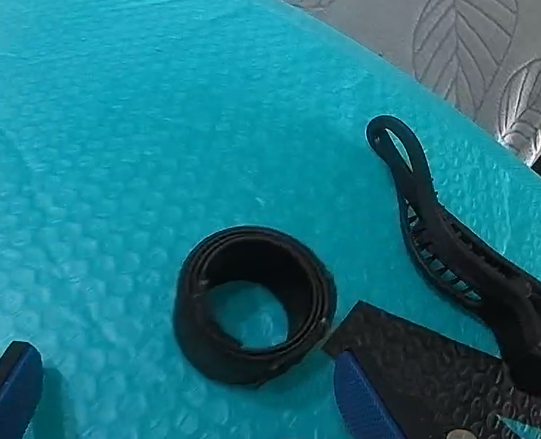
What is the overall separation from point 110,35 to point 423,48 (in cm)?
24.3

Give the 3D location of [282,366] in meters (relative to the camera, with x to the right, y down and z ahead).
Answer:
(0.004, 0.037, 0.110)

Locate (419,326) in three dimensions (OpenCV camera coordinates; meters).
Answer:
(0.054, 0.037, 0.150)

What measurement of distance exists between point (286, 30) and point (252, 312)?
0.520 feet

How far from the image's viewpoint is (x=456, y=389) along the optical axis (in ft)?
0.456

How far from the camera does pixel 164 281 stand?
0.138 m

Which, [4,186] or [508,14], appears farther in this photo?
[508,14]

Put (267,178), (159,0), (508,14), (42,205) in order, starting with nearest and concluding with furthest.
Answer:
(42,205) < (267,178) < (159,0) < (508,14)

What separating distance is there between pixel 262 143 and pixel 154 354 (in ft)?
0.315

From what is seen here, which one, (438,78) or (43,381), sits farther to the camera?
(438,78)

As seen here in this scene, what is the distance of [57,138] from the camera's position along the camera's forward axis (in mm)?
161

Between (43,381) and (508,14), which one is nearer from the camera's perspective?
(43,381)

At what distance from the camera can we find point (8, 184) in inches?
5.69

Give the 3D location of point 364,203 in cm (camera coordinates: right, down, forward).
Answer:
(3.8, -0.6, 17.6)

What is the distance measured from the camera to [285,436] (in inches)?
4.70

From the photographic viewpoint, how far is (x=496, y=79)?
1.017 feet

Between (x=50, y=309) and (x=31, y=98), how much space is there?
0.333 ft

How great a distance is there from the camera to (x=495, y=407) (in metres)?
0.138

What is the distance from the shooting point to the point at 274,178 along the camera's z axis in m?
0.173

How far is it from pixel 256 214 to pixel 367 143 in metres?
0.067

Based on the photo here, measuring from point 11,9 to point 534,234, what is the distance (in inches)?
11.71

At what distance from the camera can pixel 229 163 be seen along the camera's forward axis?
17.2cm

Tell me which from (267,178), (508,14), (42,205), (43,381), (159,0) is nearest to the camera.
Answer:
(43,381)
